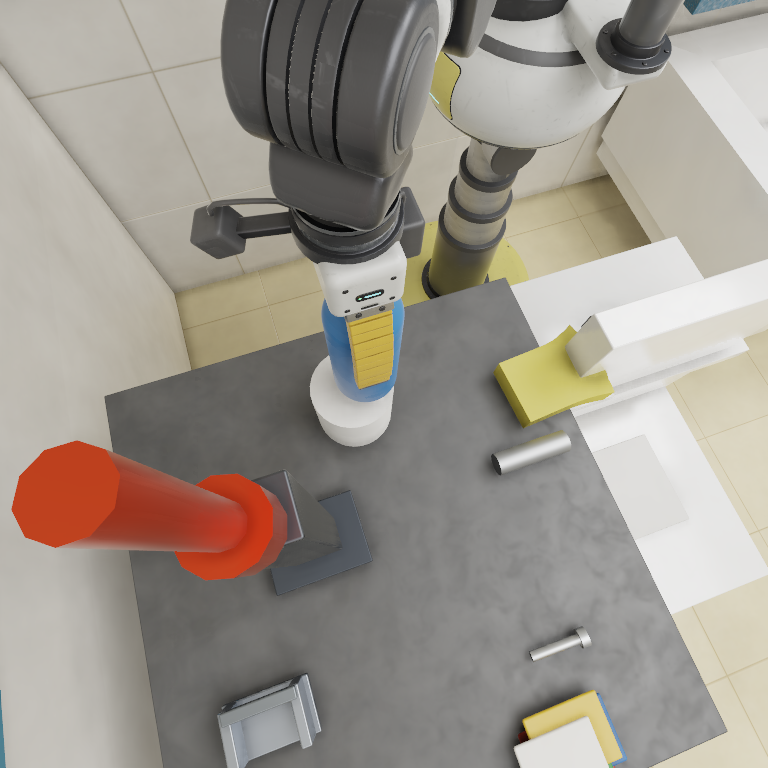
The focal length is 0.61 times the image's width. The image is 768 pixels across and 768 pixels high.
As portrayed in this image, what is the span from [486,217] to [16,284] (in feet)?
2.84

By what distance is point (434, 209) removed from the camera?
1740mm

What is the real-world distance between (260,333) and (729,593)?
1631 mm

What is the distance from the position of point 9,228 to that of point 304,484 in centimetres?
61.7

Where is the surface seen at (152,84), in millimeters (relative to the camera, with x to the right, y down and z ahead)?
(-490, -634, 1024)

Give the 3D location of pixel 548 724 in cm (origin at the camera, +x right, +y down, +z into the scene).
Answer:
(18.1, 37.5, 53.2)

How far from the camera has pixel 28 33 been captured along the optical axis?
0.87 metres

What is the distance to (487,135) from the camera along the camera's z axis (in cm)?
74.5

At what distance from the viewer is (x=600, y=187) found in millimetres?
1879

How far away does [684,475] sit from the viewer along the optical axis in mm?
981

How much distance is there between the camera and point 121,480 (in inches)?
4.41

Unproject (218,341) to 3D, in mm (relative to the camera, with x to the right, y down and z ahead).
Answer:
(-557, -143, 1626)

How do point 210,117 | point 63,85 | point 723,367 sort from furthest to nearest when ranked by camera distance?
1. point 723,367
2. point 210,117
3. point 63,85

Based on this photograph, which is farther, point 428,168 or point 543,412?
point 428,168

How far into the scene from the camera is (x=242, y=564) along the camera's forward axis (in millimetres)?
217

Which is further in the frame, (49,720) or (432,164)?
(432,164)

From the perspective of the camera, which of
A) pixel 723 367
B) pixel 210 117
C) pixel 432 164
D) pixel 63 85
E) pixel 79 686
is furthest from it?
pixel 723 367

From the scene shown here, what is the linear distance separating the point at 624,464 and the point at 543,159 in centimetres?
118.3

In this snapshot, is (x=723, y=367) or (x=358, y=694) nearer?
(x=358, y=694)

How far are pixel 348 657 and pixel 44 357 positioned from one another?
2.030 ft

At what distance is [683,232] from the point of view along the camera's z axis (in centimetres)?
142.2

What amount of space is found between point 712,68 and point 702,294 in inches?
44.26

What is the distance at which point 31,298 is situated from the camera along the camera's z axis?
75.0cm
